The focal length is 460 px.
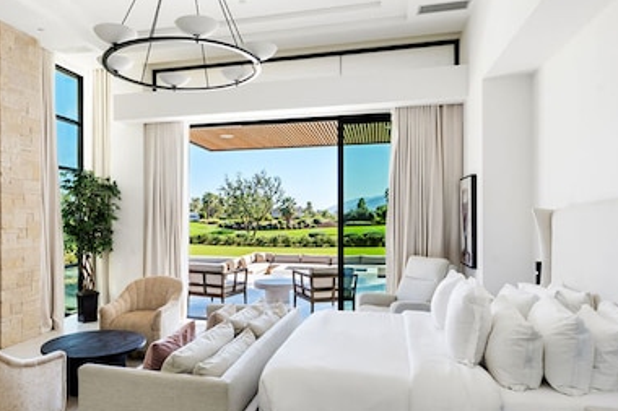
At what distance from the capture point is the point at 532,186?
4.19 m

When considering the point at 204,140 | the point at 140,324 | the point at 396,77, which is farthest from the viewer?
the point at 204,140

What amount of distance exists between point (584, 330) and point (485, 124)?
2.49m

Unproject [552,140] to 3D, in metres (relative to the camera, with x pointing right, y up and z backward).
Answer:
(1.83, 0.49, -3.79)

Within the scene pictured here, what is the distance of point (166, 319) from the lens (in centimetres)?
425

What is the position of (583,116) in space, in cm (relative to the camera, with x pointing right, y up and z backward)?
(175, 57, -324)

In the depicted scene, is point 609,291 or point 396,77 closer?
point 609,291

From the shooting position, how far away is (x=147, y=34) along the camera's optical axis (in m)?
5.19

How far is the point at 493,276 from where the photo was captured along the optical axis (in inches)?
167

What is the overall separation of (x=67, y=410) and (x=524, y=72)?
179 inches

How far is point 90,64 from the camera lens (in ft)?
20.0

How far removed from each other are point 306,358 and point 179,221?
4087 millimetres

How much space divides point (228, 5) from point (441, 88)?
2.38 m

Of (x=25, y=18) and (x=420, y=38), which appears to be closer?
(x=25, y=18)

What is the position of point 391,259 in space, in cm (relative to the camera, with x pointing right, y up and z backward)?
(94, -65, -561)

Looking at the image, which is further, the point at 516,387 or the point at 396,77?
the point at 396,77

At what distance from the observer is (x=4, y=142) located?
14.6 feet

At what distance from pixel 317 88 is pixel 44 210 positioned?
3.55 metres

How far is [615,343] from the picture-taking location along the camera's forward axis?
2145mm

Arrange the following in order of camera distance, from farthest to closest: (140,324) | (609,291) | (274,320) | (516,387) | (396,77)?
1. (396,77)
2. (140,324)
3. (274,320)
4. (609,291)
5. (516,387)

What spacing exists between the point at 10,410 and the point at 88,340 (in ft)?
3.69

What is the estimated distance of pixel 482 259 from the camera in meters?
4.33

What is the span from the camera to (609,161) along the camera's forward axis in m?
2.91
